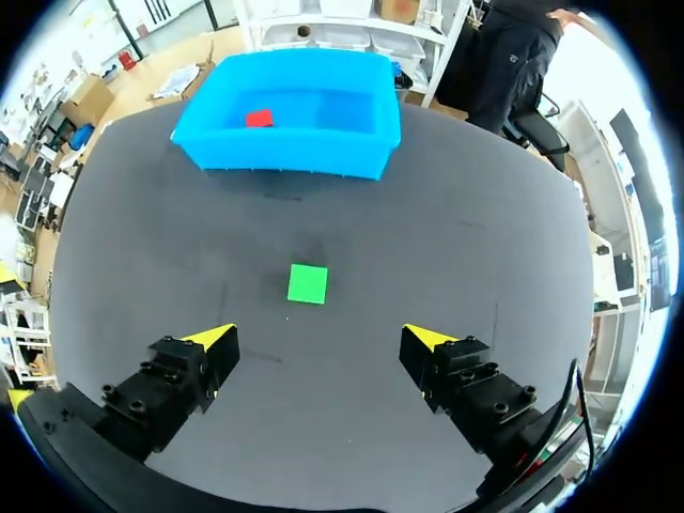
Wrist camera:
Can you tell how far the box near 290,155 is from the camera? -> about 204 millimeters
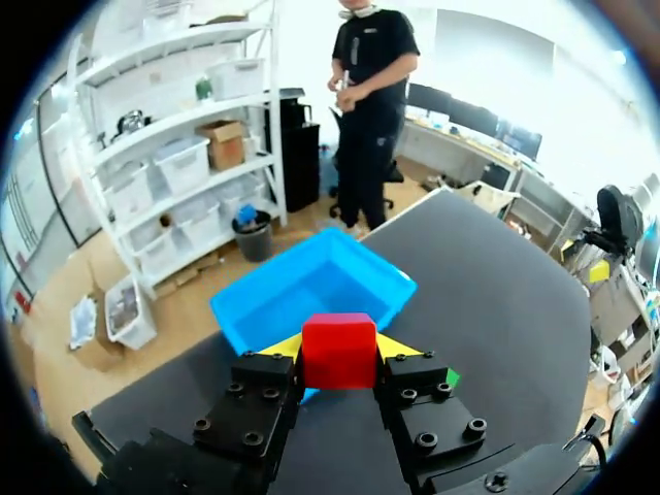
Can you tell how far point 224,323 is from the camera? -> about 221 millimeters
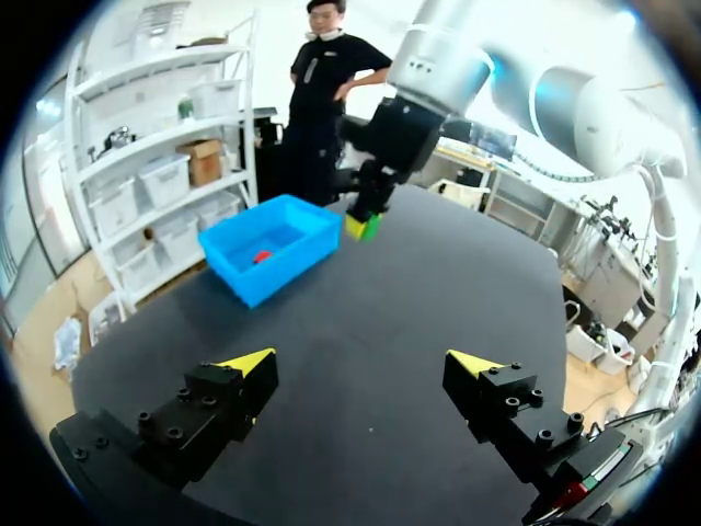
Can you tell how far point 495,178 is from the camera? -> about 2069 millimeters
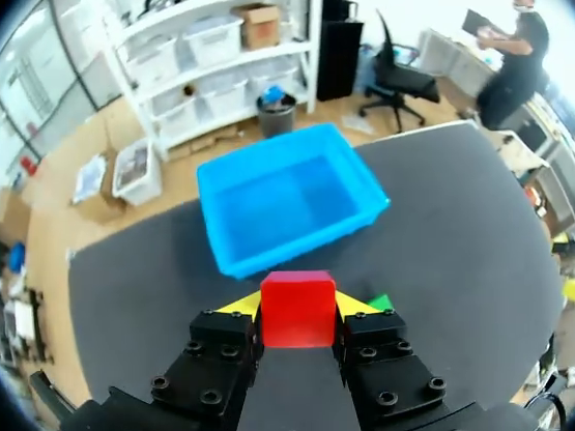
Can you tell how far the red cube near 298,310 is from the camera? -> about 88 millimeters
